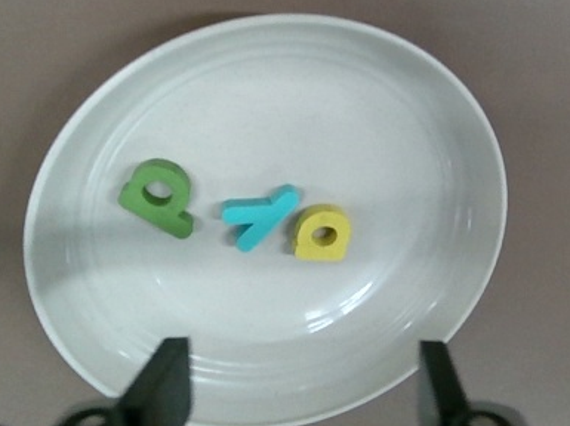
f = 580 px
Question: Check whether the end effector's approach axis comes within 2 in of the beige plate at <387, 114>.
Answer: No

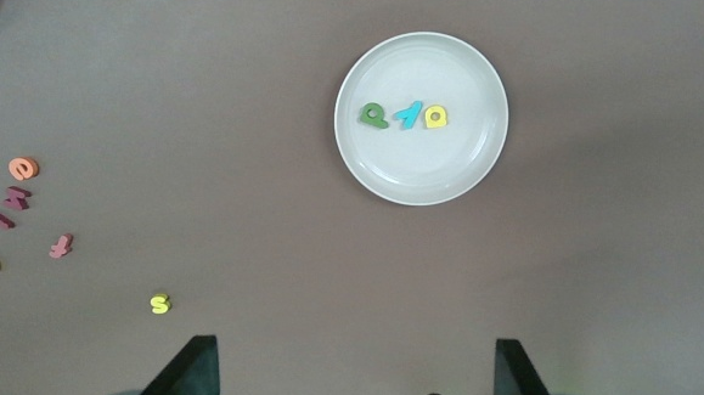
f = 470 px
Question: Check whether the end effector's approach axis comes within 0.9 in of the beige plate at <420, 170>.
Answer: No

